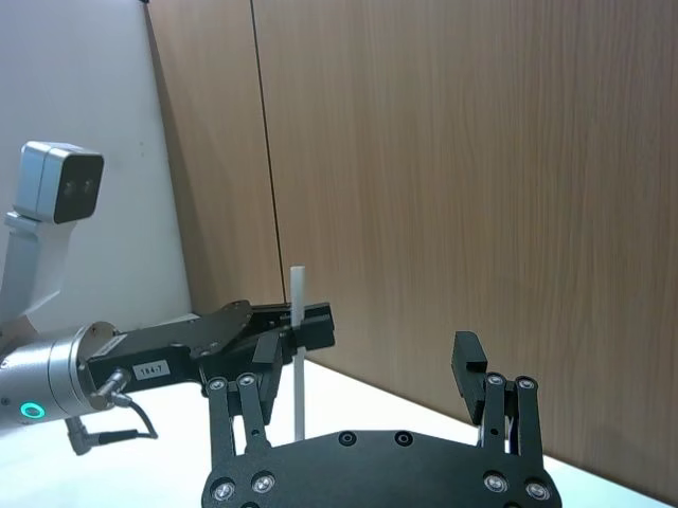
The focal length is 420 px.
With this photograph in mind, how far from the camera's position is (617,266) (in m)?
0.34

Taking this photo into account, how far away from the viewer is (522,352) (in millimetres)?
420

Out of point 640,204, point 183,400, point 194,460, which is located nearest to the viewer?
point 640,204

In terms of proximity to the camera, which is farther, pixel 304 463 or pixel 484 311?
pixel 484 311

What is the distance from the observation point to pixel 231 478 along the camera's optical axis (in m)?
0.10

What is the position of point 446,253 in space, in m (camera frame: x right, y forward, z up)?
(0.116, 0.458, 0.001)

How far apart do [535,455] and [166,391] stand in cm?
61.5

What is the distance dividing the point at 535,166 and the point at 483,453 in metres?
0.32

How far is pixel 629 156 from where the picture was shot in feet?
1.05

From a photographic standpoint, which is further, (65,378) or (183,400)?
(183,400)

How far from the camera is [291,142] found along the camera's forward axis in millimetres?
595

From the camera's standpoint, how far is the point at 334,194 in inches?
21.98

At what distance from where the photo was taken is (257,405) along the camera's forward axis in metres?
0.14

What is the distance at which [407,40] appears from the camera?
432mm

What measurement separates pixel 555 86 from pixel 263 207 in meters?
0.46

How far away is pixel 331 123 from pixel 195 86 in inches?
13.69

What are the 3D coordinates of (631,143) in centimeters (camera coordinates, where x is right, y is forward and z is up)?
(22.3, 31.6, 8.5)

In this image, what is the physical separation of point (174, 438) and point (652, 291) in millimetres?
530

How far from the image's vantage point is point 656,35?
0.29 metres

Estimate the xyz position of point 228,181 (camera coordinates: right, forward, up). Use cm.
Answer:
(-19.8, 73.2, 12.8)

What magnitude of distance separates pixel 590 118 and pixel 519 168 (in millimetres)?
69

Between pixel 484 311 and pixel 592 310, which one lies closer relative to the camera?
pixel 592 310

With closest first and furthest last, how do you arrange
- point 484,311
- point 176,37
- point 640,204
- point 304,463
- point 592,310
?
point 304,463 < point 640,204 < point 592,310 < point 484,311 < point 176,37
